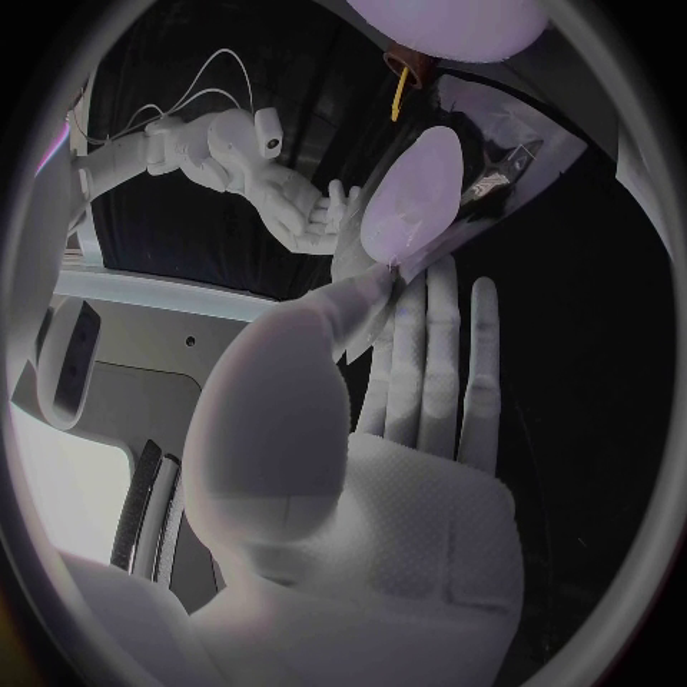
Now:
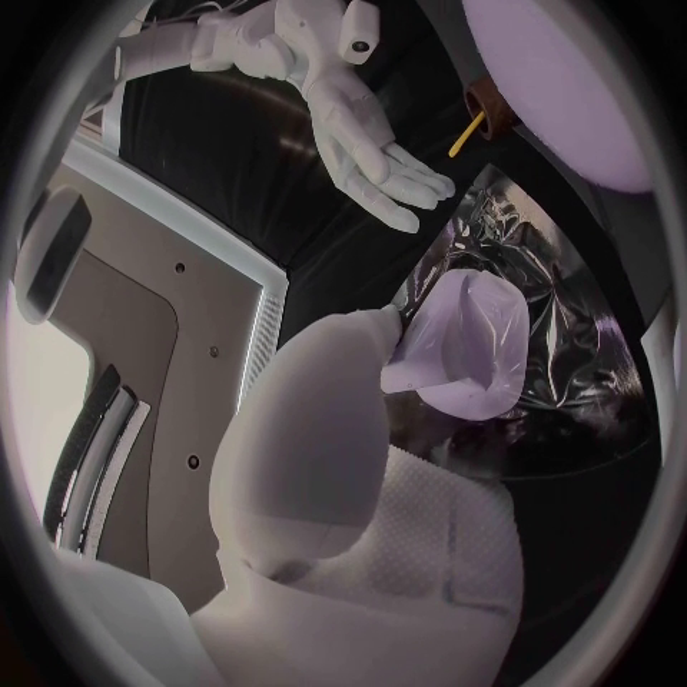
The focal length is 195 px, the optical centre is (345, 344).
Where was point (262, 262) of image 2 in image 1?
[263, 305]
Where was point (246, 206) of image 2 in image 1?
[235, 262]
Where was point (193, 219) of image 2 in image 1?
[191, 293]
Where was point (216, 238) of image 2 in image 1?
[216, 301]
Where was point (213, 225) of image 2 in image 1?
[210, 290]
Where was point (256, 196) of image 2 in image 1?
[242, 249]
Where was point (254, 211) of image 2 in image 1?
[243, 263]
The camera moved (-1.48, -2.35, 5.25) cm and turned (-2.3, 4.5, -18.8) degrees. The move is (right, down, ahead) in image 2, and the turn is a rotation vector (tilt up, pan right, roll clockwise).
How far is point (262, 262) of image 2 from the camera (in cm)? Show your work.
Match in image 1: (263, 305)
Lens distortion: too large to triangulate
Depth by eye ≈ 143.9 cm
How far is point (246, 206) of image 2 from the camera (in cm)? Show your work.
Match in image 1: (235, 262)
Lens distortion: too large to triangulate
Depth by eye ≈ 109.6 cm
